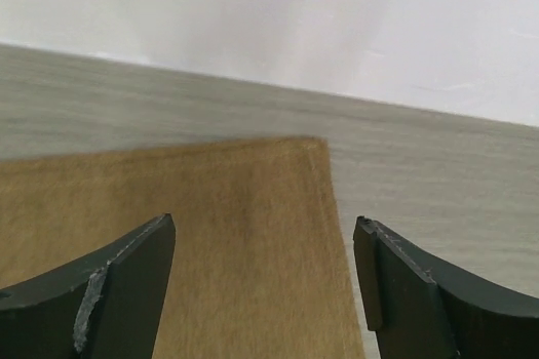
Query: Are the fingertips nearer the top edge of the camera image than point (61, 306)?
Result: Yes.
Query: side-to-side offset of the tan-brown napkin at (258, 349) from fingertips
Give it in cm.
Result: Left 0.5 centimeters.
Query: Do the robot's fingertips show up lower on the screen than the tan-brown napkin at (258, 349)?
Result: No.
